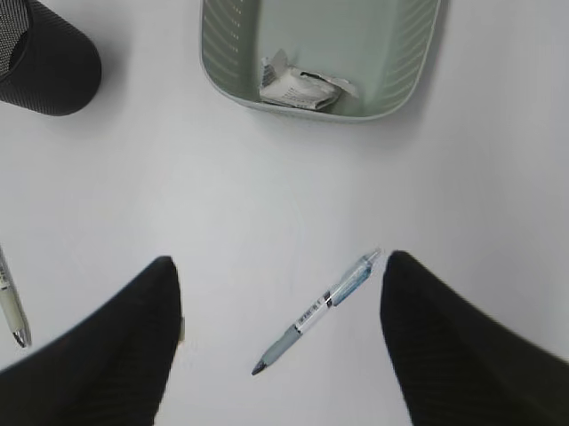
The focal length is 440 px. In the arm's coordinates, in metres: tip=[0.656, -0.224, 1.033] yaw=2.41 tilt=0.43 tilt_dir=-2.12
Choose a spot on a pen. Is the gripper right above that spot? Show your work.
Pen: at (360, 271)
Going straight down, the gripper lands at: (300, 225)
Gap right in the picture ≈ 0.050 m
Gap up in the picture ≈ -0.037 m
Picture right, in the arm's axes = (cos(yaw), sin(yaw)) = (cos(2.41), sin(2.41)) = (-0.744, 0.668)
Picture up, in the arm's axes = (-sin(yaw), cos(yaw)) = (-0.668, -0.744)
Move = gap right × picture right + gap up × picture up = 0.050 × (-0.744, 0.668) + (-0.037) × (-0.668, -0.744) = (-0.012, 0.061) m
Target = tip + move = (0.656, -0.224) + (-0.012, 0.061) = (0.644, -0.163) m
Length of the move = √((-0.012)² + 0.061²) = 0.062 m
Lined up (within 0.02 m)? 0.062 ≥ 0.02, so no
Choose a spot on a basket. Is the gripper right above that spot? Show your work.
Basket: at (372, 43)
Going straight down, the gripper lands at: (300, 225)
Gap right in the picture ≈ 0.060 m
Gap up in the picture ≈ 0.150 m
Picture right, in the arm's axes = (cos(yaw), sin(yaw)) = (cos(2.41), sin(2.41)) = (-0.744, 0.668)
Picture up, in the arm's axes = (-sin(yaw), cos(yaw)) = (-0.668, -0.744)
Move = gap right × picture right + gap up × picture up = 0.060 × (-0.744, 0.668) + 0.150 × (-0.668, -0.744) = (-0.145, -0.072) m
Target = tip + move = (0.656, -0.224) + (-0.145, -0.072) = (0.511, -0.296) m
Length of the move = √((-0.145)² + (-0.072)²) = 0.162 m
Lined up (within 0.02 m)? 0.162 ≥ 0.02, so no
